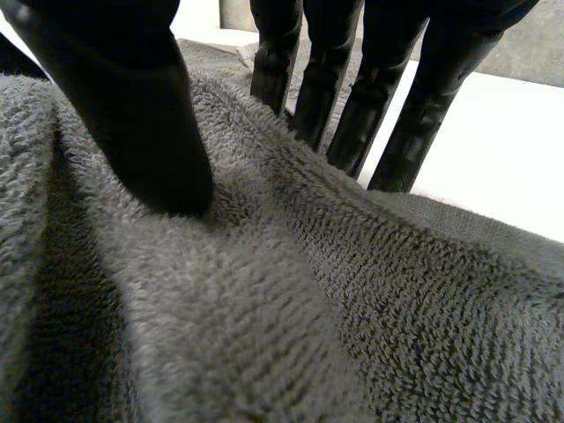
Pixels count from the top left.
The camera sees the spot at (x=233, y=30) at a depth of 77.5 centimeters.
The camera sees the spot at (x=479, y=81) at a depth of 42.3 centimeters.
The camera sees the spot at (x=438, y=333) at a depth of 8.8 centimeters.
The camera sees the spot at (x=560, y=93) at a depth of 38.6 centimeters.
